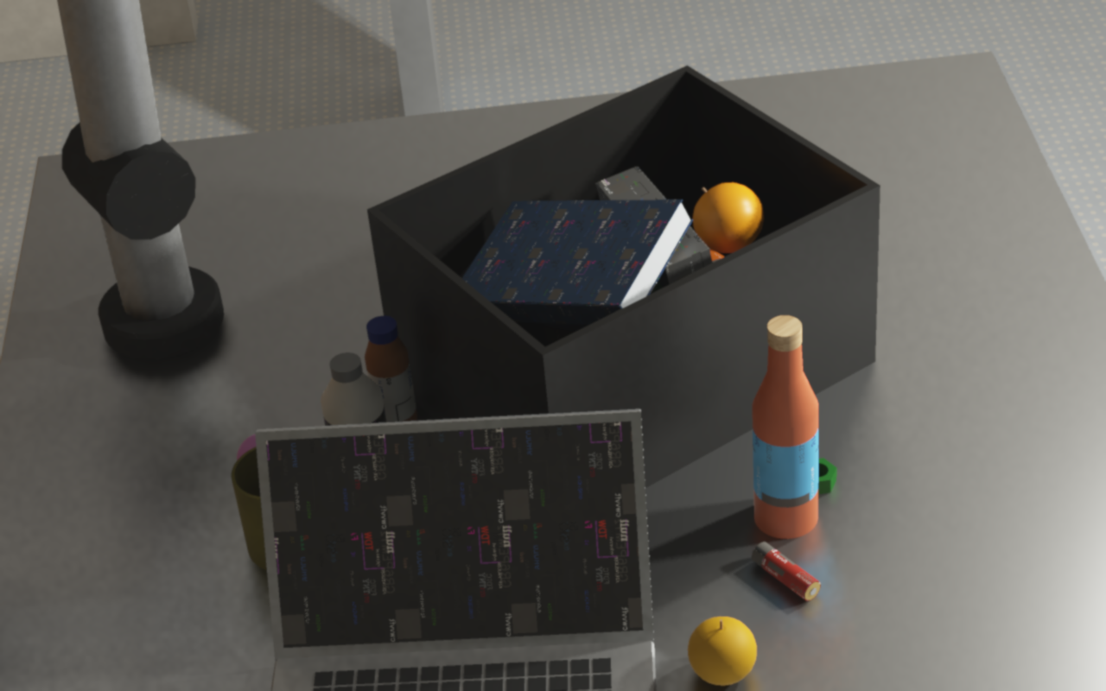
Q1. what is distance of the bottle located at (785, 438) to the camera
A1. About 1.91 m.

Q2. the camera and the book located at (576, 257) less than 0.84 m apart? Answer yes or no.
A2. No.

Q3. How far off is the battery located at (785, 571) from whoever took this picture?
A3. About 1.93 m.

Q4. What's the depth to the point at (71, 32)?
A4. About 2.06 m.

Q5. What's the distance to the point at (209, 591) from the camera position?
A5. About 1.99 m.

Q6. Is it the case that the point at (491, 229) lies farther from the camera than the point at (463, 481)? Answer yes or no.
A6. Yes.

